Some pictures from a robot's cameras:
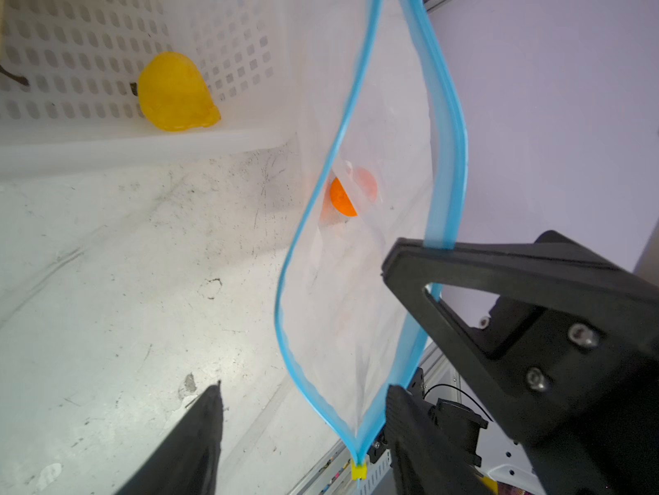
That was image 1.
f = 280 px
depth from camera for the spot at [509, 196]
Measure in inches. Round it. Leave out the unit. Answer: 25
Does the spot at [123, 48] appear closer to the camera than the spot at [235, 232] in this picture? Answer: yes
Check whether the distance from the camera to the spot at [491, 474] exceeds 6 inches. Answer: yes
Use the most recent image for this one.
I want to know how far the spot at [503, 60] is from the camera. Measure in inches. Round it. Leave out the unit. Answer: 23
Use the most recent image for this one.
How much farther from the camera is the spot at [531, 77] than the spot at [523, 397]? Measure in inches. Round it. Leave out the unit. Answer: 18
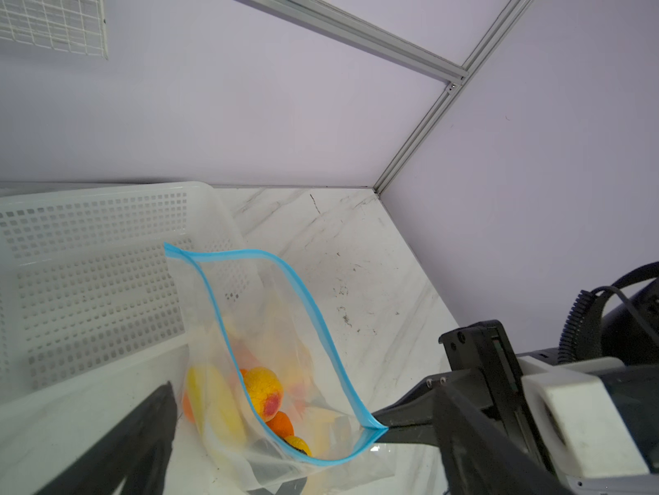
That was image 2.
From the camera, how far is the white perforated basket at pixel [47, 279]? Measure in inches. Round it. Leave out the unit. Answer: 15
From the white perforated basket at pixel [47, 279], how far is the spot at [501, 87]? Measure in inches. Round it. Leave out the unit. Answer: 40
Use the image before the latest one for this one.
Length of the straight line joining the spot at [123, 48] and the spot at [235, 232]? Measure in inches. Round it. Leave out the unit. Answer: 7
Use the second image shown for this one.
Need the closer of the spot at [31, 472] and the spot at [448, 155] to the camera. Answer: spot at [31, 472]
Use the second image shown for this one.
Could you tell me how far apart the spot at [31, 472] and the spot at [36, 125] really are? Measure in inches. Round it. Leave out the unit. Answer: 18
